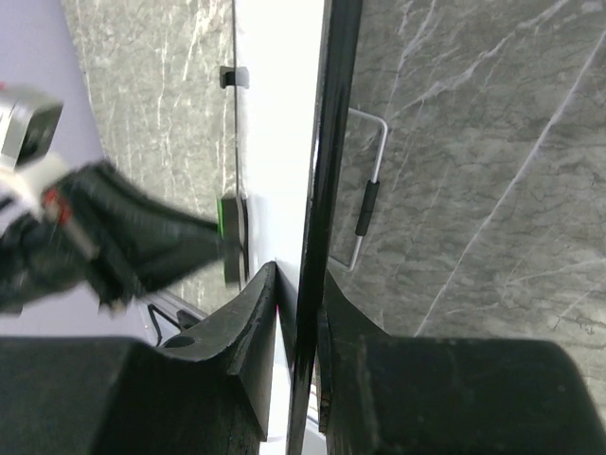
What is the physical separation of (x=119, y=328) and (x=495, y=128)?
84.2cm

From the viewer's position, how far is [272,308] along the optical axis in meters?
0.110

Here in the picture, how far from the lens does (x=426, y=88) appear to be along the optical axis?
0.853ft

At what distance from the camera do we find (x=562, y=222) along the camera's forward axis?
23.3 centimetres

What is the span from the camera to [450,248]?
29.0 centimetres

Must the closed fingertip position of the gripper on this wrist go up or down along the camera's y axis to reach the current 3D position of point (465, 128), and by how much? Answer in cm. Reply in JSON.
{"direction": "up", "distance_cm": 8.5}

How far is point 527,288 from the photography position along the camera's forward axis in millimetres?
261

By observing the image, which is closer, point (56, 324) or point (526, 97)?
point (526, 97)

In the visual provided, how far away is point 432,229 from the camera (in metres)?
0.295

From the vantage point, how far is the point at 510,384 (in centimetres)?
3.1

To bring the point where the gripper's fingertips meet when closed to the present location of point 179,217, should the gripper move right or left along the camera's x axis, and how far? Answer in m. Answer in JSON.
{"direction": "left", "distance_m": 0.094}

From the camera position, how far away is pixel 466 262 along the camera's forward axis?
0.285m

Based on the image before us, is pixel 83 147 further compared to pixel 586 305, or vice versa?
pixel 83 147

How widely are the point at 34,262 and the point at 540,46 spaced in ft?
1.152

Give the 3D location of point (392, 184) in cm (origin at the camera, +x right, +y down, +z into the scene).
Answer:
(6.7, -3.4, 30.4)

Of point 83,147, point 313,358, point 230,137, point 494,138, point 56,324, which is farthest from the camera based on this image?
point 56,324

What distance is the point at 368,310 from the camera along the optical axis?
0.370 metres

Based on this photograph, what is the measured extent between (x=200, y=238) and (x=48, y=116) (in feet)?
0.409

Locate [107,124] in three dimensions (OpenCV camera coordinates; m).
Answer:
(-0.344, -0.171, 0.625)

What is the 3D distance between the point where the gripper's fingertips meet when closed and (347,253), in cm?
21.8

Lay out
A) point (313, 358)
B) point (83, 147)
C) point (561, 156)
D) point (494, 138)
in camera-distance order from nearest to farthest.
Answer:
point (313, 358) → point (561, 156) → point (494, 138) → point (83, 147)

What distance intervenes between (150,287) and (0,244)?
0.342 ft

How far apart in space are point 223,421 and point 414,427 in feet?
0.144

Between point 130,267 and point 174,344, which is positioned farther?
point 130,267

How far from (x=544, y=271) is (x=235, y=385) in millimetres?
255

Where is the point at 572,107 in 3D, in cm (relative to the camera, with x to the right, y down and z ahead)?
(15.0, -6.7, 21.0)

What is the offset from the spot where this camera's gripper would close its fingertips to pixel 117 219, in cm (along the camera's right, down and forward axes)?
(-13.0, -2.3, 11.0)
